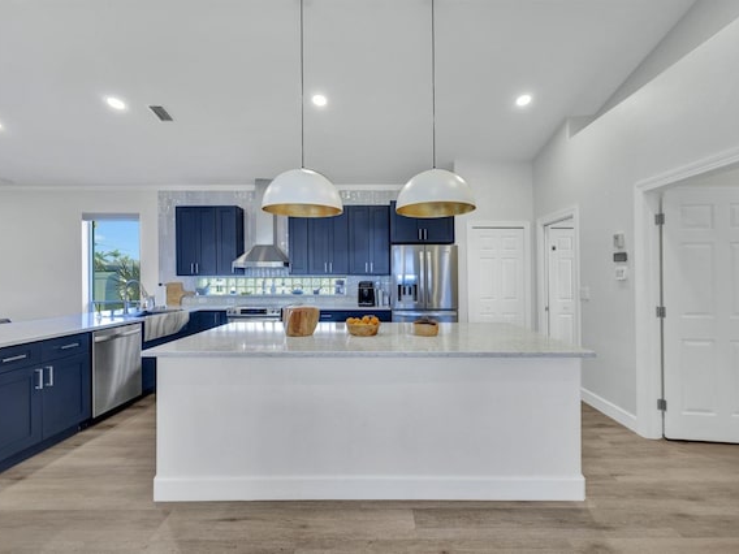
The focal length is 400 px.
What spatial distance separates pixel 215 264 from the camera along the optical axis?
5.51m

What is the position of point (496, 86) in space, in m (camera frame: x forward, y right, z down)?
(3.83, 1.23, -1.84)

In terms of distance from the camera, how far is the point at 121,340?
369 centimetres

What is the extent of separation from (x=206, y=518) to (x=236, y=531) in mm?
221

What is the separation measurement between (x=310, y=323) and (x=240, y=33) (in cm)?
245

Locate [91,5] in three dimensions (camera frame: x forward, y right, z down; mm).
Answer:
(3036, -2091, -2044)

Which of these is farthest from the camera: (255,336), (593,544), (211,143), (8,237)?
(8,237)

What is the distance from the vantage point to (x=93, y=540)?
1913 mm

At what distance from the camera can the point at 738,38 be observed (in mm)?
2270

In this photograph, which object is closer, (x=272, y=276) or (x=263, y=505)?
(x=263, y=505)

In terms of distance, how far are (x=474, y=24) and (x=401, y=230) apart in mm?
2598

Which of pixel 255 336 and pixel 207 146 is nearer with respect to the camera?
pixel 255 336

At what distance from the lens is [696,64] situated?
2577mm

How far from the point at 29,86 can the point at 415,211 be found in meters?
3.88

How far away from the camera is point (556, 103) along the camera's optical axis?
4.02 m

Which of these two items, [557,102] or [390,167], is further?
[390,167]

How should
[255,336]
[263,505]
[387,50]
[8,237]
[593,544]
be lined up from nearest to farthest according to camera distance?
[593,544] < [263,505] < [255,336] < [387,50] < [8,237]

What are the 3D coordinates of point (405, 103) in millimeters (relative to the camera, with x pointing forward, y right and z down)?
(4060, 368, -1775)

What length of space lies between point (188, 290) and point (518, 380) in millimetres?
5038

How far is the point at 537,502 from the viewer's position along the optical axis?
85.0 inches

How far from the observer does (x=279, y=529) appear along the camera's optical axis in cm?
197

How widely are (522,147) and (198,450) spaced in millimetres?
4529

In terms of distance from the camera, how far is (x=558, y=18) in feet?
10.3
